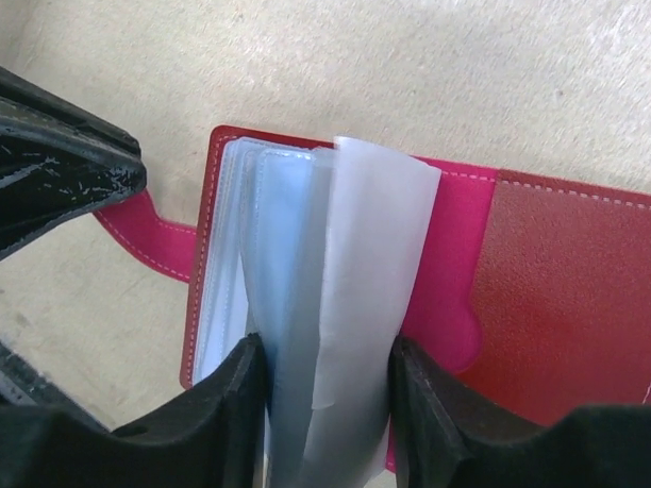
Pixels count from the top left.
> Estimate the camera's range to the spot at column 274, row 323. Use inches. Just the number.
4.9
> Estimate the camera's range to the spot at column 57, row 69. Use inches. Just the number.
8.0
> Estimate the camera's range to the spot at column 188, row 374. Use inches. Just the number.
7.4
